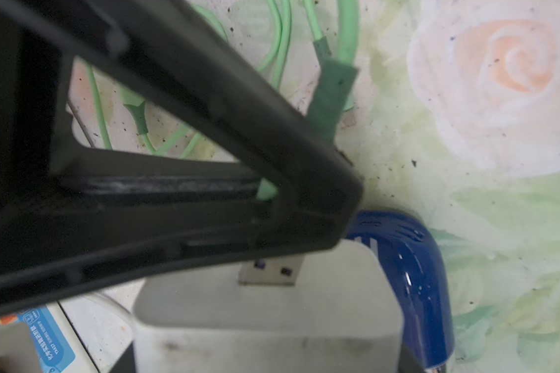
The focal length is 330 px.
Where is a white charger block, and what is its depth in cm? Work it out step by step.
Position in the image: (266, 367)
Edge pixels: (134, 346), (400, 346)
Size in pixels = 400 - 134 = 266 px
True size ~ 5.2 cm
Distance from the camera = focal length * true size / size in pixels = 330 * 5.2 / 266 = 6.5 cm
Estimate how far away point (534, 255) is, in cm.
13.4
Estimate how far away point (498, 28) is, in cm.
11.7
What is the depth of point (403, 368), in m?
0.072
